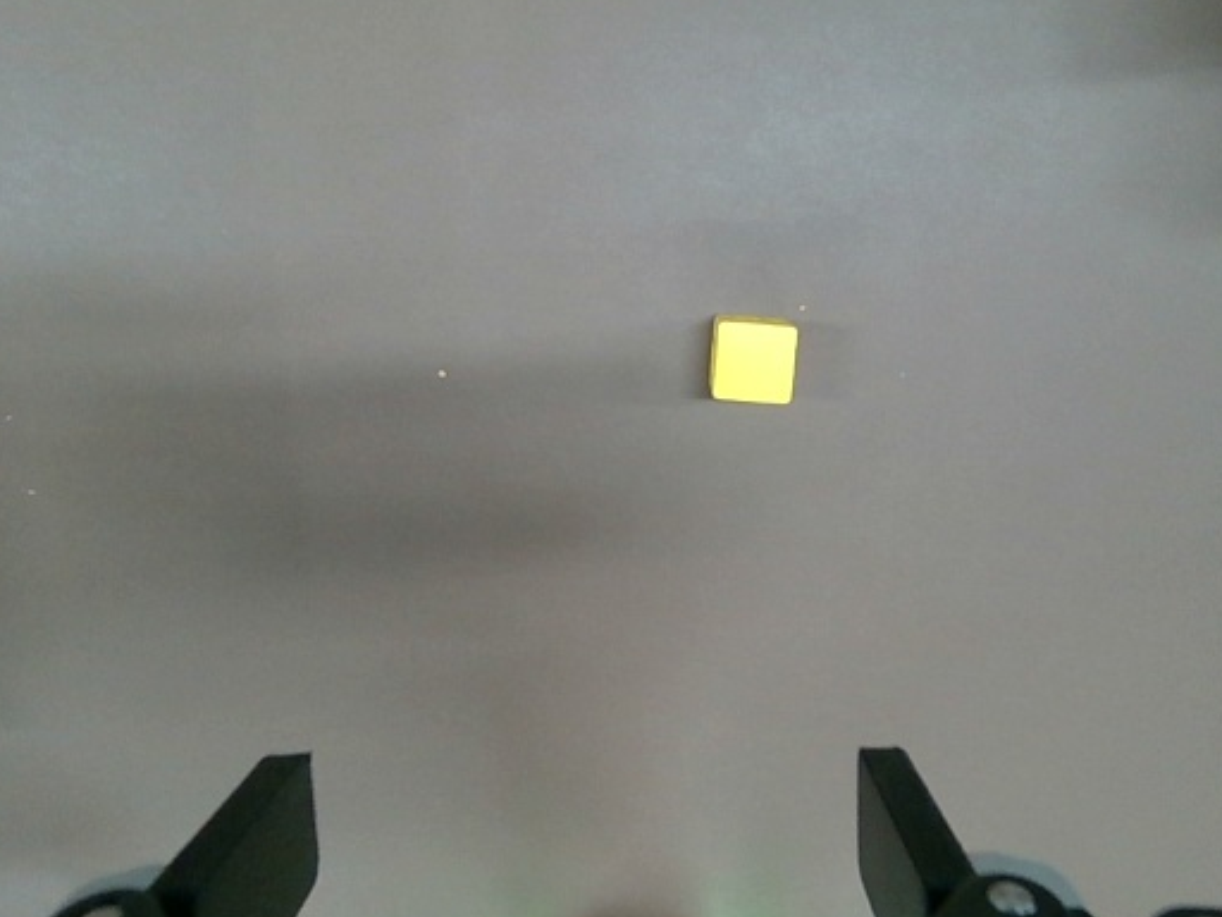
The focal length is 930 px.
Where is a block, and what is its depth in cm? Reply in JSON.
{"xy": [755, 359], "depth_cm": 58.4}
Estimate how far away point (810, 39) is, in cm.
57.5
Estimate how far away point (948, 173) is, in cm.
59.0
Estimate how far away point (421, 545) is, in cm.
65.9
